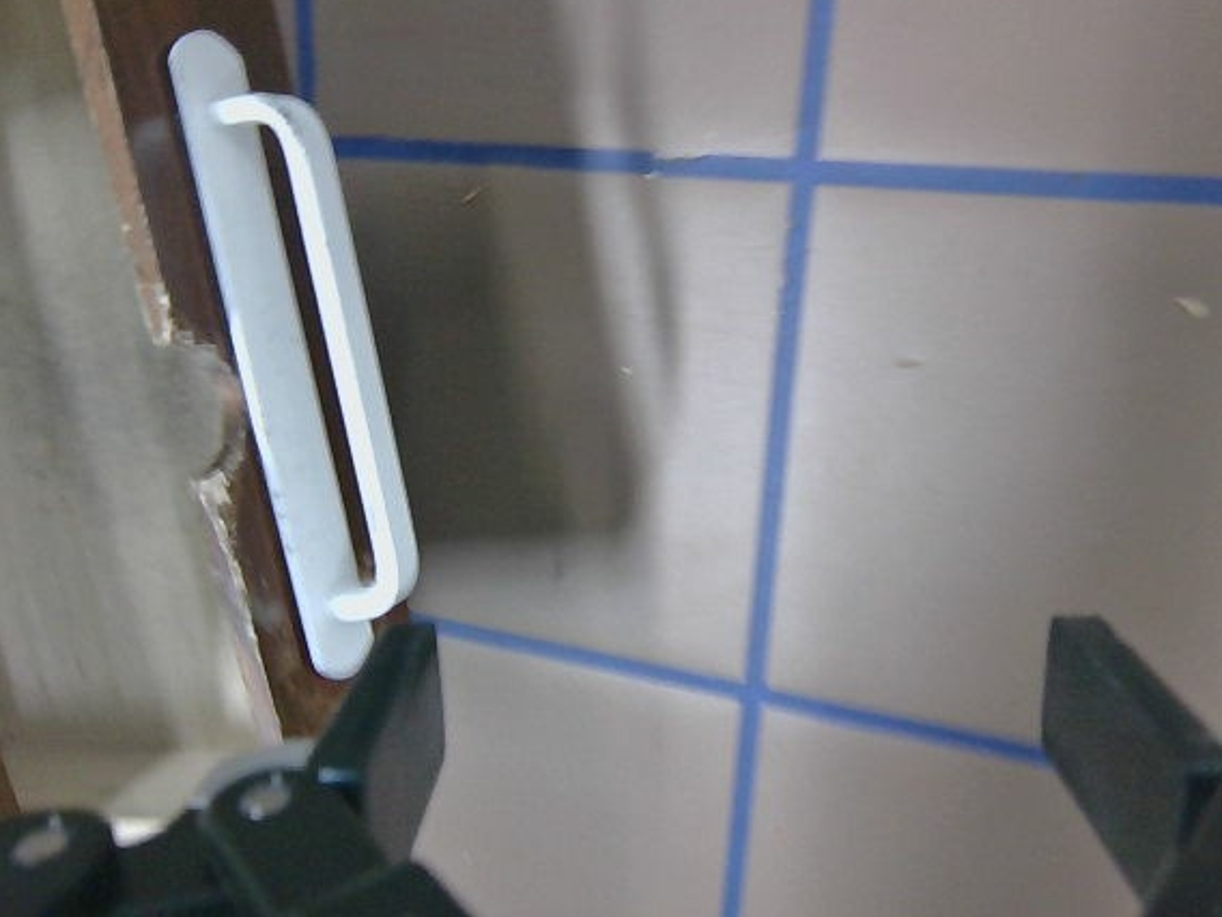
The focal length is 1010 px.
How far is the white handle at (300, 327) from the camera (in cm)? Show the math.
True size ≈ 17.9 cm
Edge pixels: (238, 55), (368, 619)
Size in the image = √((368 − 238)² + (619 − 55)²) = 579 px
Distance from the camera = focal length × true size / size in the image = 1010 × 17.9 / 579 = 31.2 cm
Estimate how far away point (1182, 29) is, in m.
0.341
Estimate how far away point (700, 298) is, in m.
0.422
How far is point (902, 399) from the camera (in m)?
0.404
